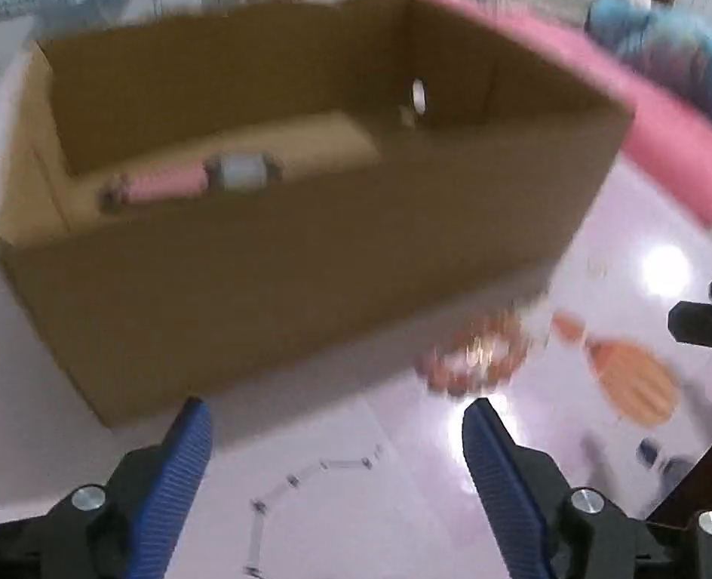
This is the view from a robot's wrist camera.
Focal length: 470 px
Please report the distance between the lens and pixel (120,123). I need it in mm. No need to be exact.
Answer:
~276 millimetres
Which sits in front relative to the camera, pixel (426,244) or pixel (35,287)?
Answer:
pixel (35,287)
Give the depth of pixel (529,396) relative to the camera. I need it in mm. No need to be exact.
Answer:
~216 millimetres
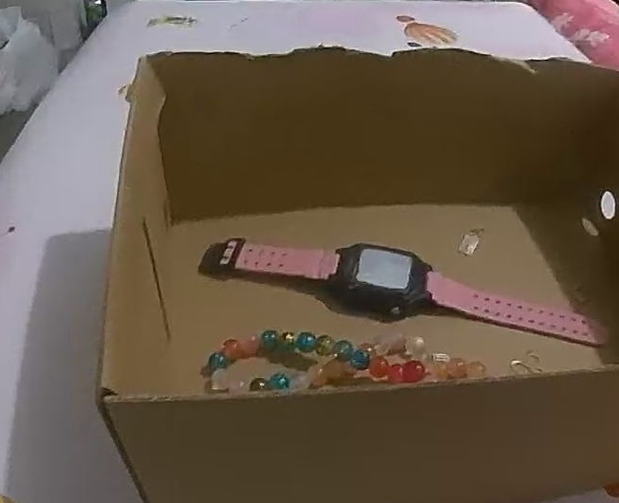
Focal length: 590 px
Please report the distance between the lens and pixel (254,213). I need it in mm. No need to be exact.
Answer:
~360 millimetres
Which sits in front relative to the camera, pixel (177,270) or pixel (553,471)?
Answer:
pixel (553,471)
Give the depth of pixel (161,124) relative to the camera. I need it in mm. No need to be exact.
Answer:
~310 millimetres
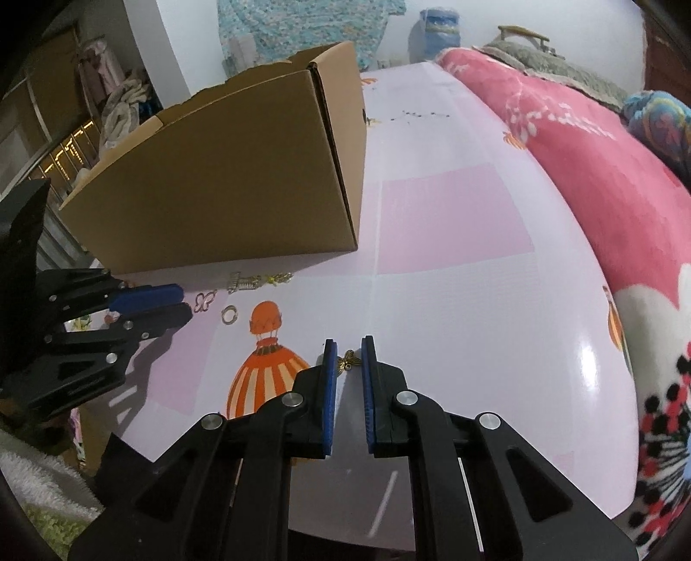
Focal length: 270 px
Please report the distance between the lens and pixel (360,395). I need it in mm. No need to be exact.
Answer:
~116 millimetres
Which sits in front relative to the camera, pixel (319,476) or pixel (453,262)?
Answer:
pixel (319,476)
Give the depth of pixel (493,213) relative to the camera. I need it in mm. No need to be exact.
Answer:
~154 millimetres
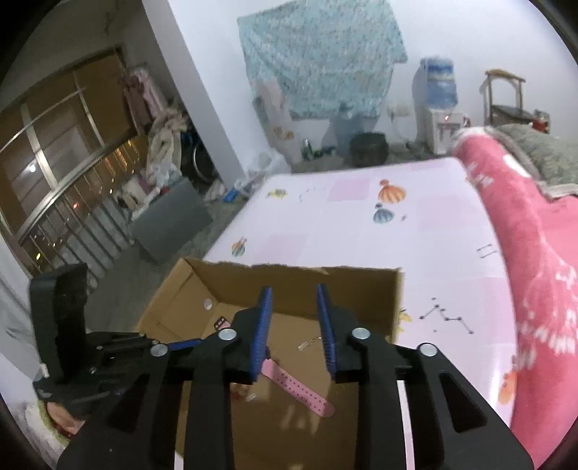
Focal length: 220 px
Please report the distance between the lens and pixel (281,78). I need it in mm. No need to be exact.
Answer:
~1497 millimetres
Which sits in front relative to the camera, pixel (378,74) or pixel (246,103)?
Answer:
pixel (378,74)
Give the depth of pixel (413,329) relative to the camera. I need it in mm. No need to be exact.
Answer:
~227 millimetres
